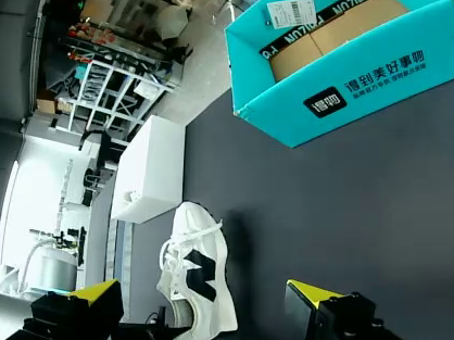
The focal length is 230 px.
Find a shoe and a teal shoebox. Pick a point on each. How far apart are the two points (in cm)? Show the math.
Shoe: pixel (193, 254), depth ≈ 41.0 cm
Teal shoebox: pixel (343, 68), depth ≈ 21.8 cm
Offset across the image ≈ 33.5 cm
Depth offset = 41.0 - 21.8 = 19.2 cm
Total distance = √(offset across the image² + depth offset²) = √(33.5² + 19.2²) = 38.6 cm
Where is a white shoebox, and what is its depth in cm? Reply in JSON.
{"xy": [148, 191], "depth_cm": 66.4}
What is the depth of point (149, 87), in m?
3.218
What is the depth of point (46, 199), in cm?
361.3
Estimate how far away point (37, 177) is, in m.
3.613
